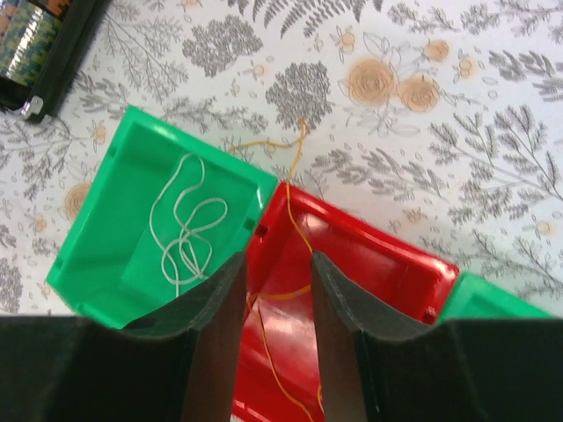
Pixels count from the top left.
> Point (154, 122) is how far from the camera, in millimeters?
Around 234 mm.
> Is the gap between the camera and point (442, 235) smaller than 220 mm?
No.
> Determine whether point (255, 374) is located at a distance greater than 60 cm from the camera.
No.
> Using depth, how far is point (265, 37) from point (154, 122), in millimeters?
Around 140 mm.
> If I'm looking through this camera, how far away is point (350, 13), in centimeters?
Around 29.5 cm.
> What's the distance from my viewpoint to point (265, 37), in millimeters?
Around 307 mm.
